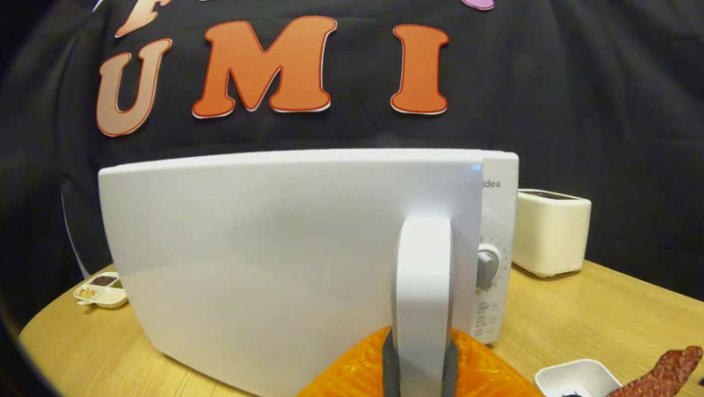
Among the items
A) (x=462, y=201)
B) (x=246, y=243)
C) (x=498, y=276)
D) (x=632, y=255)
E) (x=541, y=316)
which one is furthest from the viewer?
(x=632, y=255)

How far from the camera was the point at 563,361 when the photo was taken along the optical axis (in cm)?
19.6

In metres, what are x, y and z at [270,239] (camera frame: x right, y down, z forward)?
(-0.041, 0.023, 0.142)

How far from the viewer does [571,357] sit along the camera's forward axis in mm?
199

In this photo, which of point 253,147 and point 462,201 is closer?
point 462,201

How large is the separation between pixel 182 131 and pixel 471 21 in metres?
0.914

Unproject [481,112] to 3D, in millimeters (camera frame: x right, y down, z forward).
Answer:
(356, -280, 731)

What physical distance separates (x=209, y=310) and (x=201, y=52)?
2.628ft

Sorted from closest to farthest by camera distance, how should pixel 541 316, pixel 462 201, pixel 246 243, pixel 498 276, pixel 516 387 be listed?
pixel 516 387 → pixel 462 201 → pixel 246 243 → pixel 498 276 → pixel 541 316

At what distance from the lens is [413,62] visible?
0.700m

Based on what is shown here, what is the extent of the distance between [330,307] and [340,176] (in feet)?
0.242

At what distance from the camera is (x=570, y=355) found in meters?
0.202

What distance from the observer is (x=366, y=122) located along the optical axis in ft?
2.357

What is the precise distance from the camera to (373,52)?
27.09 inches

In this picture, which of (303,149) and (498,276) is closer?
(498,276)

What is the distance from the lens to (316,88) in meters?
0.693

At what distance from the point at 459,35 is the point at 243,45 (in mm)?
611

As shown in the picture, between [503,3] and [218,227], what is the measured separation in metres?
1.102

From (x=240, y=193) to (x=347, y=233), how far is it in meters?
0.061

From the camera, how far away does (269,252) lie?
0.469 ft

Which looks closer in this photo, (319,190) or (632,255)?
(319,190)

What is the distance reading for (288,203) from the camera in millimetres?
137

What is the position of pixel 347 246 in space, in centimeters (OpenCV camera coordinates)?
(-0.2, 2.5, 13.2)
